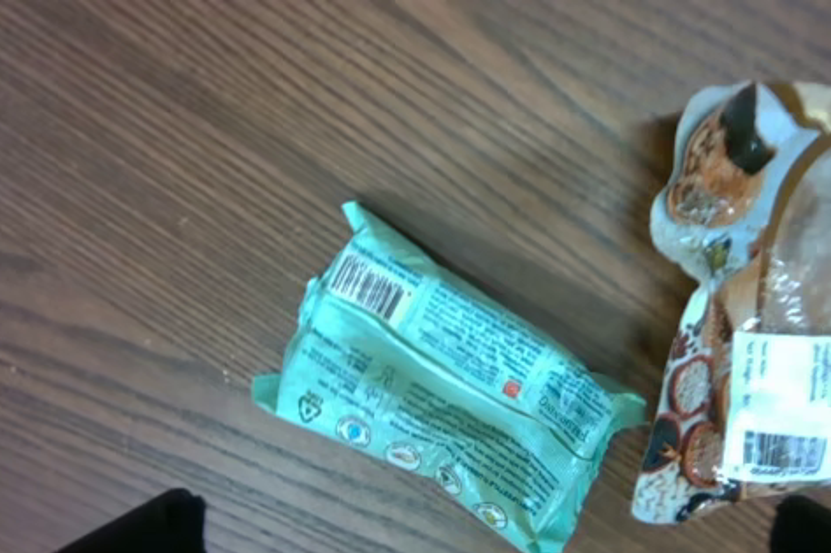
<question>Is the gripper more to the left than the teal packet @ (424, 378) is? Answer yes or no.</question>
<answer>no</answer>
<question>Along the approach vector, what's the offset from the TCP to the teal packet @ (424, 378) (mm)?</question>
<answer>around 97 mm</answer>
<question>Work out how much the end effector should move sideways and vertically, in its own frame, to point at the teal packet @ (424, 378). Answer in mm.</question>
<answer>27 mm to the left / 31 mm down</answer>
